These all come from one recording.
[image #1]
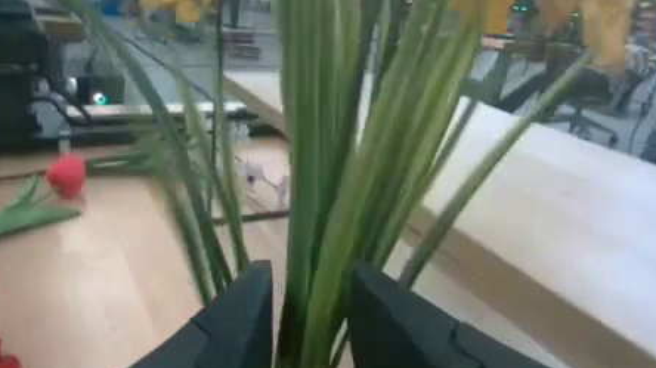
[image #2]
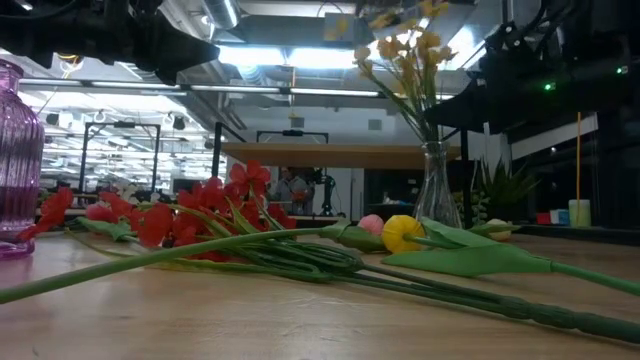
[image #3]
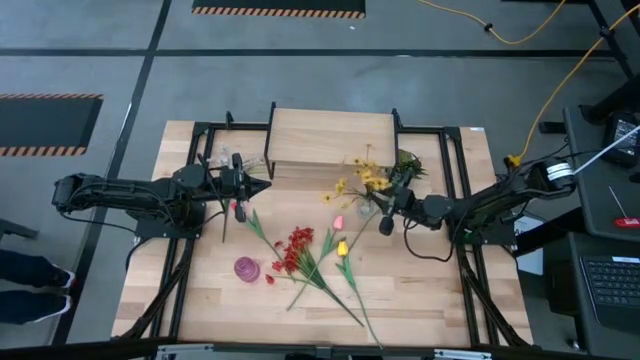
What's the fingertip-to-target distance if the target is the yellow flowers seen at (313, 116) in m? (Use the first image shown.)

Roughly 0.038 m.

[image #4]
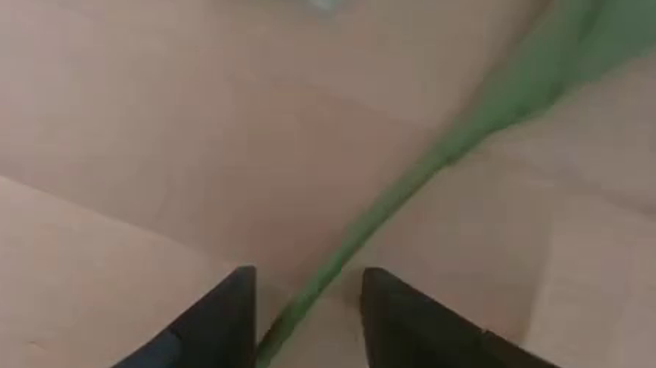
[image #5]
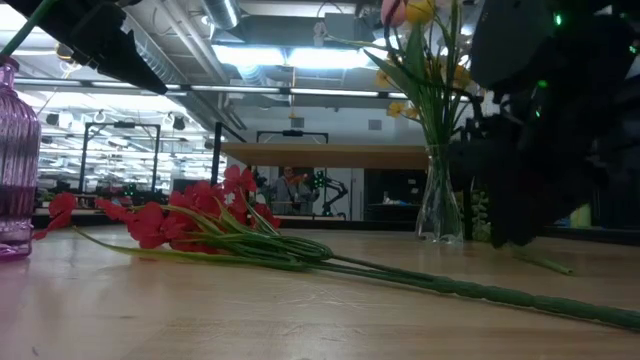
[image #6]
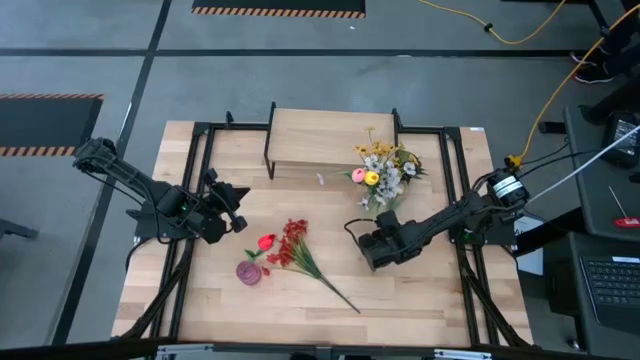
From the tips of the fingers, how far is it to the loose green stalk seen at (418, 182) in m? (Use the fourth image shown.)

Roughly 0.034 m.

